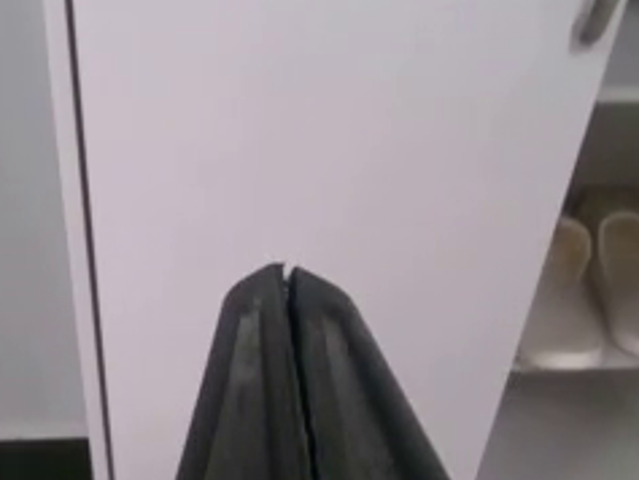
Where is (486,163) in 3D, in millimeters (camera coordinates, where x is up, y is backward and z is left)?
(33, -404, -72)

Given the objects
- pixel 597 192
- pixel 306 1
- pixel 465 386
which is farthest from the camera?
pixel 597 192

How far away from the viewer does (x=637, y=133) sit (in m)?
0.70

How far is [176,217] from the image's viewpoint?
393 mm

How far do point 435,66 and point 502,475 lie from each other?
17.29 inches

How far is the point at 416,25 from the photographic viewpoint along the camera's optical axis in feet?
1.19

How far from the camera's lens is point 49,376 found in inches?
29.19

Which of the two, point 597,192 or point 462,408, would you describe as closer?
point 462,408

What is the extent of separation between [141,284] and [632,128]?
0.44 m

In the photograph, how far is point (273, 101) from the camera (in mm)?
370

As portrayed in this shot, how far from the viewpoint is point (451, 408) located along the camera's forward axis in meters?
0.49

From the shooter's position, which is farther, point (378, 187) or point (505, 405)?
point (505, 405)

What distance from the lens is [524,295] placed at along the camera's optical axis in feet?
1.48

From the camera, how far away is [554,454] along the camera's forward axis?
28.92 inches

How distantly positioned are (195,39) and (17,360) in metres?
0.47

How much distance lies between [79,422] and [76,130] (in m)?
0.48

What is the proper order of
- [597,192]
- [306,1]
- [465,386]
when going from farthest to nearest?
[597,192] → [465,386] → [306,1]

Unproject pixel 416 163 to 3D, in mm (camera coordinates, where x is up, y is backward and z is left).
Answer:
(33, -398, -41)

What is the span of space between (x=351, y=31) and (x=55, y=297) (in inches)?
16.85

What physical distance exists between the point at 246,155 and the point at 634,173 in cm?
43.7

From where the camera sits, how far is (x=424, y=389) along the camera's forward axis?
479 mm

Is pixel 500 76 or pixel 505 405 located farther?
pixel 505 405

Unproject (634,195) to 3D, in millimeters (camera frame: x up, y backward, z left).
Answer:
(30, -678, -228)
